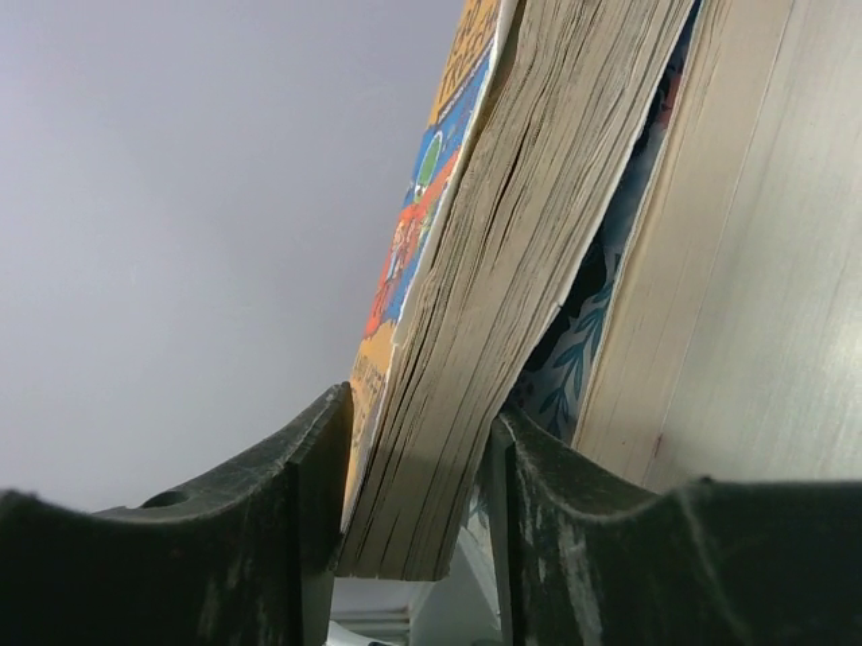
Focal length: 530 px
What is the forward (approach-axis) distance from the jaw tips to the book at <560, 108>? 25 mm.
what sideways move puts the gripper in line with the book at <560, 108>? Right by 32 mm.
